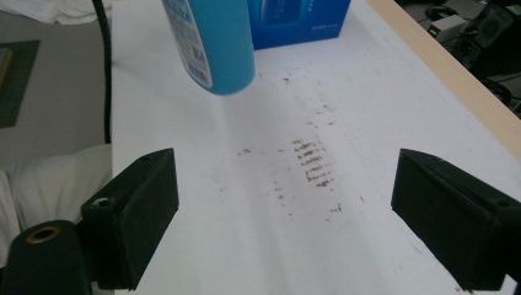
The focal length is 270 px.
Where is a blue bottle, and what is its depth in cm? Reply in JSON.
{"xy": [209, 21], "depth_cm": 14.2}
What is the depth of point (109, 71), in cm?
44.4
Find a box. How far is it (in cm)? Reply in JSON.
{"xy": [288, 21], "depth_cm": 42.4}
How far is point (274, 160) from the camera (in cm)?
33.6
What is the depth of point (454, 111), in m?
0.392
